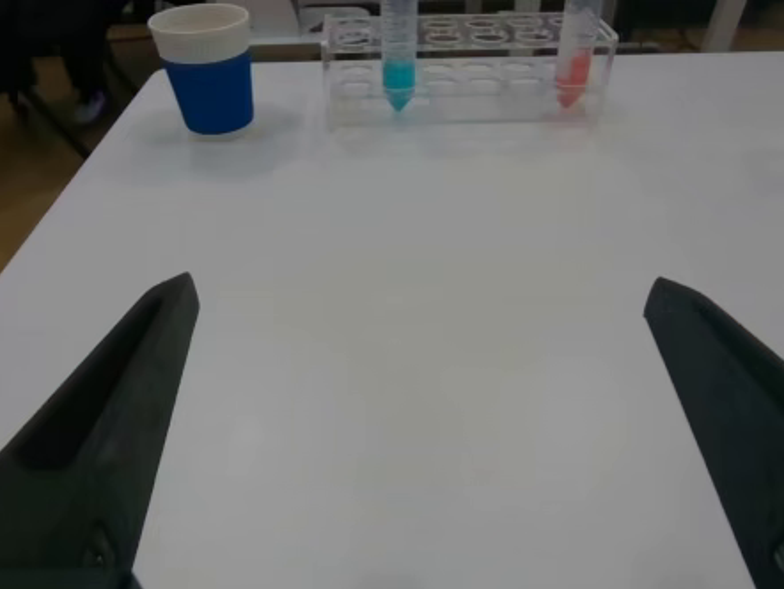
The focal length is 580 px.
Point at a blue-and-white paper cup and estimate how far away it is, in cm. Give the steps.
Position in the image: (199, 32)
Edges: (167, 71), (249, 67)
Apparent size = sqrt((249 - 167)^2 + (71 - 67)^2) = 82 px
True size: about 6.3 cm
Depth = focal length * true size / apparent size = 580 * 6.3 / 82 = 44.6 cm
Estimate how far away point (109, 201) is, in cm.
42.2
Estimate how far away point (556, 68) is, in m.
0.499
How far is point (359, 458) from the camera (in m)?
0.259
